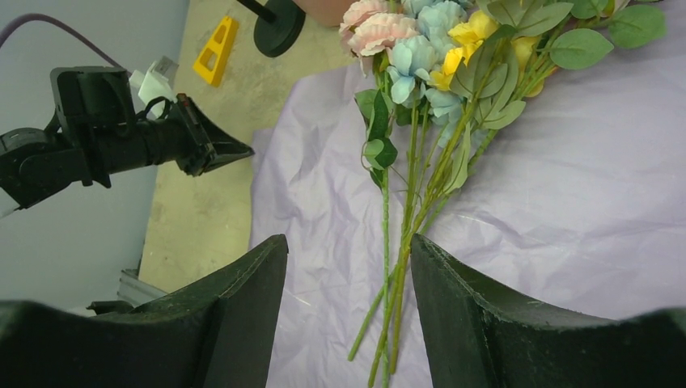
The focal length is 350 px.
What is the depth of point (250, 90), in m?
0.60
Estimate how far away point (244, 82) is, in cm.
61.9
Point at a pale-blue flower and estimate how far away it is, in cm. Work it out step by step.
Pixel: (412, 54)
Edges: (396, 103), (422, 36)
Size in the image = √((422 − 396)² + (103 − 36)²) = 72 px
True size ≈ 6.5 cm
Distance = focal length × true size ÷ size in the image = 350 × 6.5 ÷ 72 = 31.6 cm
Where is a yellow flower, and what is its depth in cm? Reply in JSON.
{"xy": [472, 31], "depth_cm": 32.8}
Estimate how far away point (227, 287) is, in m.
0.09
